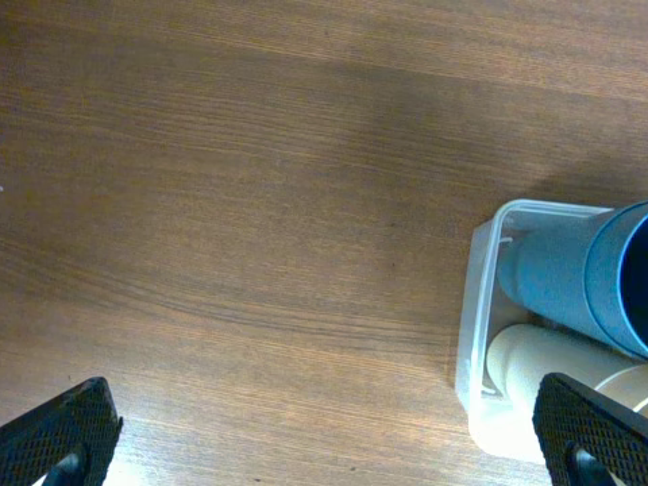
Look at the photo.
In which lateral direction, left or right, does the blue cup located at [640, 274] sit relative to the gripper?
right
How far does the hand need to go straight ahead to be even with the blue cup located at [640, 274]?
approx. 188mm
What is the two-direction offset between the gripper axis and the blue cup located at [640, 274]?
right: 213mm / down: 78mm
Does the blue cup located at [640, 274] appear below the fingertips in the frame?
no
